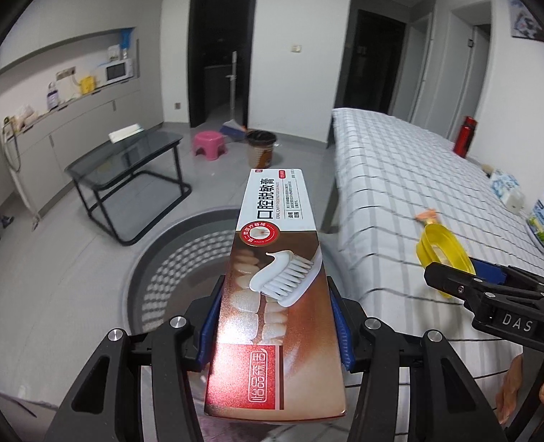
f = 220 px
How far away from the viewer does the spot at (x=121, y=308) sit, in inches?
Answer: ~7.1 in.
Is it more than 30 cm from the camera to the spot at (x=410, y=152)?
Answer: Yes.
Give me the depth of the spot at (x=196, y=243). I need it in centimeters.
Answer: ~31.3 cm.
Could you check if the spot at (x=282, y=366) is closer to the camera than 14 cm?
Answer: Yes.
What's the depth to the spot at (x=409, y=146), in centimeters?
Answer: ~56.7 cm.
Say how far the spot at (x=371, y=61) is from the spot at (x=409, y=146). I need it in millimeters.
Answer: ~3241 mm.
